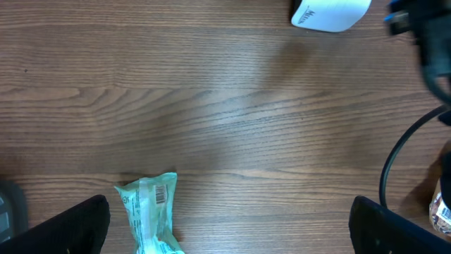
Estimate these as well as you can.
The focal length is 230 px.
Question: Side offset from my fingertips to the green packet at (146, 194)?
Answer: Around 10.8cm left.

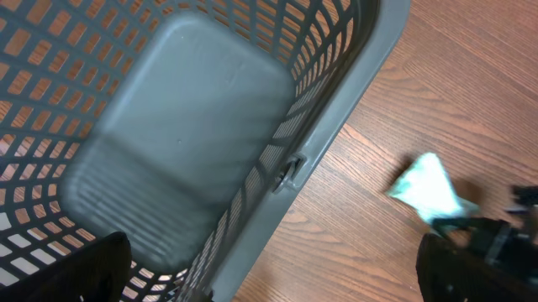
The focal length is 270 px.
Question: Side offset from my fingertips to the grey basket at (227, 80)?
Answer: Around 6.6cm left.

